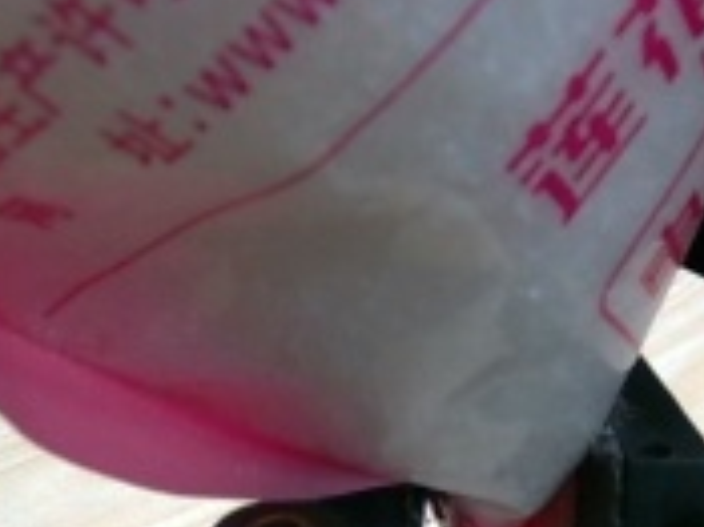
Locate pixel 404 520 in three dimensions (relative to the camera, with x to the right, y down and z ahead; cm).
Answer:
(0.5, 2.3, 7.7)

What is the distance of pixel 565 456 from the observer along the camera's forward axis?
0.259 feet

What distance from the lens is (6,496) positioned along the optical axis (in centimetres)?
18.3

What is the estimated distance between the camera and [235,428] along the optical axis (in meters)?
0.071

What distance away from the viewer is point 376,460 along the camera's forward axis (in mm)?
74

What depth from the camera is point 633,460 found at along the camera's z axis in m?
0.073

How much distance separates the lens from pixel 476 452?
0.243ft

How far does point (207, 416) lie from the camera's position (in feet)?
0.255

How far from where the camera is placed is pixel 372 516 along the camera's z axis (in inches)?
3.03

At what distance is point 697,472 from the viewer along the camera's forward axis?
0.074 m

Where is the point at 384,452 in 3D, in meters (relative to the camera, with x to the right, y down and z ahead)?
(0.003, 0.016, 0.073)
